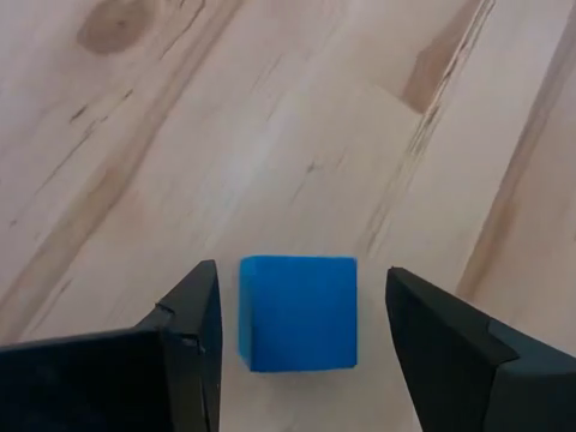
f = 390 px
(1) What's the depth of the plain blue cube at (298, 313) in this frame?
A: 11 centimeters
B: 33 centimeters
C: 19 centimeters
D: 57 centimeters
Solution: A
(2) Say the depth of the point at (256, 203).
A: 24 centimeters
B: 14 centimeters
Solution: B
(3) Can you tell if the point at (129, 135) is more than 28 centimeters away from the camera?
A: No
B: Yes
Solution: A
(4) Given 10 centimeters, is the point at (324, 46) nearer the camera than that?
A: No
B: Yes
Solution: A
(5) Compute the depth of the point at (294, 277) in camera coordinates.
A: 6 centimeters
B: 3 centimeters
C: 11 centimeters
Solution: C
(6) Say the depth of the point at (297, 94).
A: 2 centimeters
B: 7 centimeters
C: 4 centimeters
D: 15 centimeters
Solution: D
